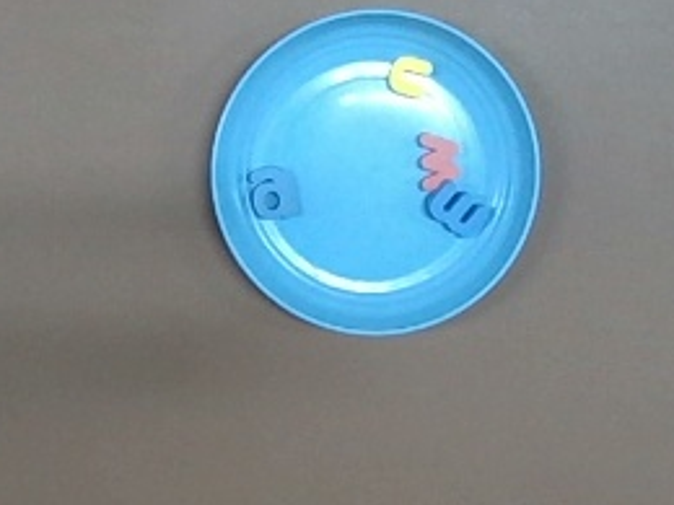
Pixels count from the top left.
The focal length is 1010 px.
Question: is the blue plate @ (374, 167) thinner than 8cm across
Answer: no

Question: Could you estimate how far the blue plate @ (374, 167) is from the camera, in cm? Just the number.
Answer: 62.2

